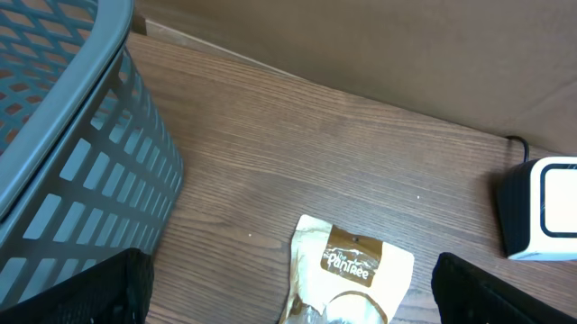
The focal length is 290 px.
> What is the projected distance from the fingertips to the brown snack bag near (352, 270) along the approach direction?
19.2 centimeters
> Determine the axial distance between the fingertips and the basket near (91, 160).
9.7 centimeters
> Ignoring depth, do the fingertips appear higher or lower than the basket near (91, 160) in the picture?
Lower
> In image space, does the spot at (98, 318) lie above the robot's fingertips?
No
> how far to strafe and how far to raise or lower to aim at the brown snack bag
Right by 7.6 centimeters, down by 20.3 centimeters
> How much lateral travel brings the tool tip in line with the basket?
Left by 12.6 centimeters
